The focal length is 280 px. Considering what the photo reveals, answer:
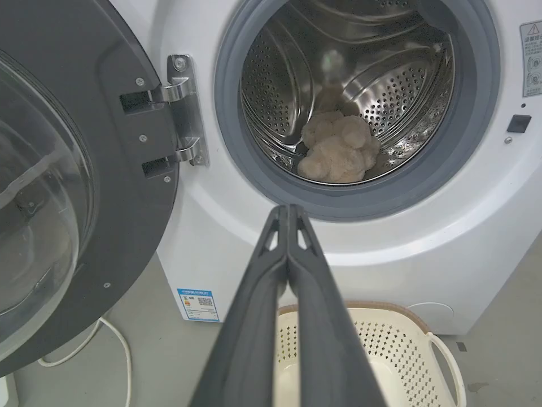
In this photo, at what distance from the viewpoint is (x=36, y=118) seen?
9.36 inches

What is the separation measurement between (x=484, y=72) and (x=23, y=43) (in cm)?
43.2

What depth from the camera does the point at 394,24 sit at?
56.9 cm

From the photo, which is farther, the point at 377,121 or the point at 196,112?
the point at 377,121

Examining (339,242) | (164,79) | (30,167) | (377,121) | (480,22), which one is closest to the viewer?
(30,167)

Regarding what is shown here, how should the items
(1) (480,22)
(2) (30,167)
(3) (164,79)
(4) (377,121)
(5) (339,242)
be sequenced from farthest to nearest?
(4) (377,121), (5) (339,242), (3) (164,79), (1) (480,22), (2) (30,167)

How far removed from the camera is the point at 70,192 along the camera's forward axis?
0.269m

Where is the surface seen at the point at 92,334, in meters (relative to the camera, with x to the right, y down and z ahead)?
(-0.396, 0.290, 0.635)

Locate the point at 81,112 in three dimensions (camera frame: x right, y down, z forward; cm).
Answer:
(-17.3, -8.3, 25.8)

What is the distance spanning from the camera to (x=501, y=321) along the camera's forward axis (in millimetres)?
588

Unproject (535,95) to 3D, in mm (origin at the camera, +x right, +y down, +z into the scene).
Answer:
(307, -126, 280)

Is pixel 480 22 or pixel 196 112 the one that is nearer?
pixel 480 22

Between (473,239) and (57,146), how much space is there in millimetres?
523

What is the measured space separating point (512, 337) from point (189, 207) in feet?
2.417

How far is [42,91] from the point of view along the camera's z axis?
0.236 m

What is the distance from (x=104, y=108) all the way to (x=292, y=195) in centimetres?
24.9

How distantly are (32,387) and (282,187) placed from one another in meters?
0.633

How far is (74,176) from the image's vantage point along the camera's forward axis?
0.274 metres

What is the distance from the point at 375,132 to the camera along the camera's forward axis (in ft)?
2.258

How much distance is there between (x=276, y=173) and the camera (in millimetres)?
440

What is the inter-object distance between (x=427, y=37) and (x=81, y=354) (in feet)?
3.372

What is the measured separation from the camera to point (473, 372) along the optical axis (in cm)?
51.3

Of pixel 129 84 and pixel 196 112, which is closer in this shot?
pixel 129 84
